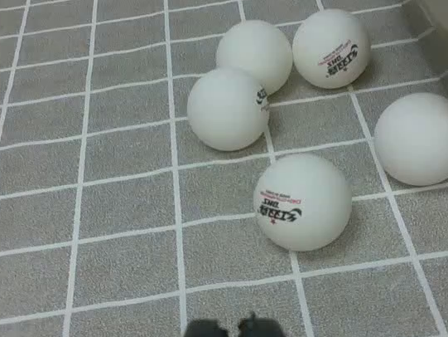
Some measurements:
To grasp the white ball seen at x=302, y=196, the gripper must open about forty millimetres.
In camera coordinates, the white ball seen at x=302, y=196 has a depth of two hundred ninety-eight millimetres.
